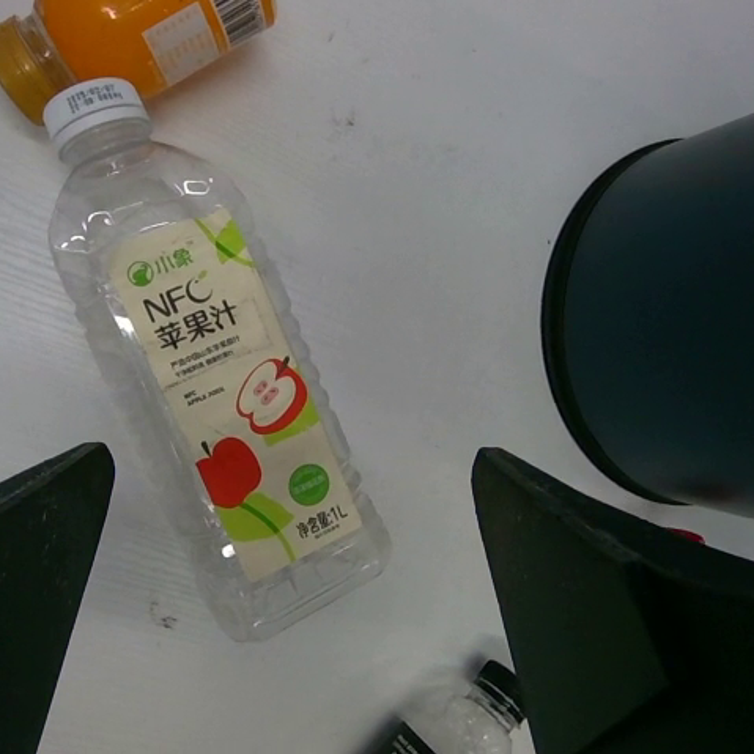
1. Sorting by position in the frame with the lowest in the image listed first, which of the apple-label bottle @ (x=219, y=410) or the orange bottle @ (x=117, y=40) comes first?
the apple-label bottle
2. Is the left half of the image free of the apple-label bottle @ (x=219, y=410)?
no
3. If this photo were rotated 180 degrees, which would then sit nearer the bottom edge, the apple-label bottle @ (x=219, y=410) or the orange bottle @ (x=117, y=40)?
the orange bottle
